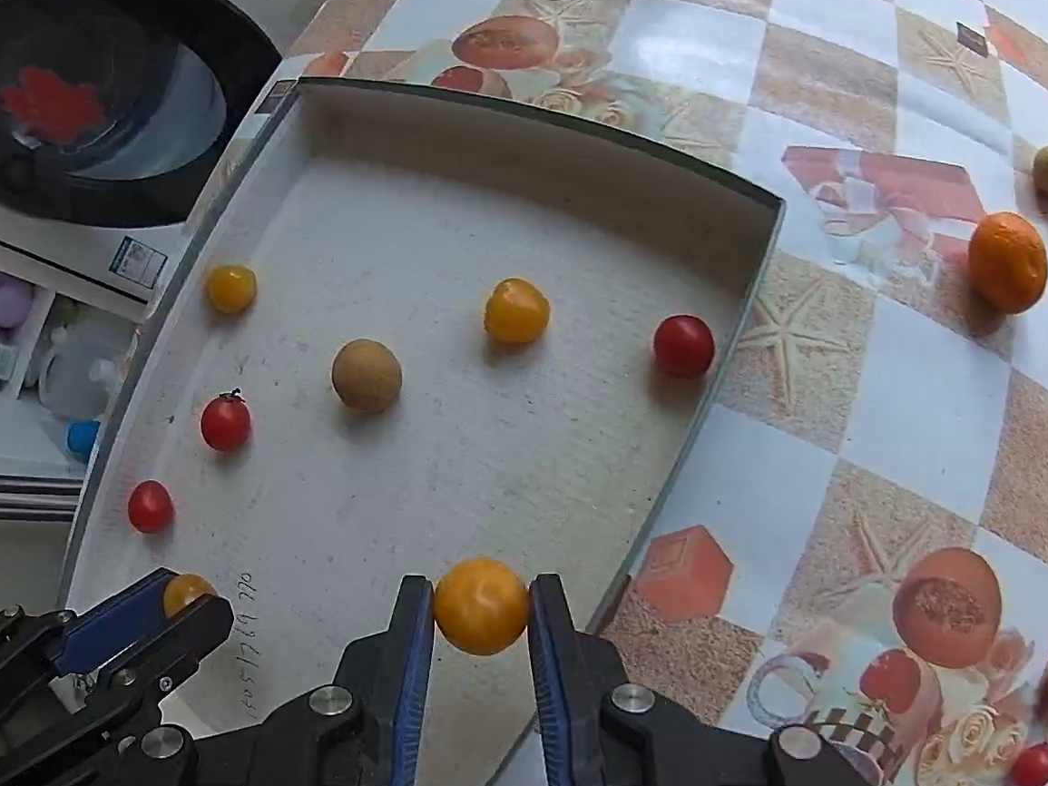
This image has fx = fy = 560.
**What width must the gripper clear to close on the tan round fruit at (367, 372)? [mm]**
23 mm

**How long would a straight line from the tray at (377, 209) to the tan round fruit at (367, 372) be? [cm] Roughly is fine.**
8 cm

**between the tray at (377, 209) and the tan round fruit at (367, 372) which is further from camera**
The tray

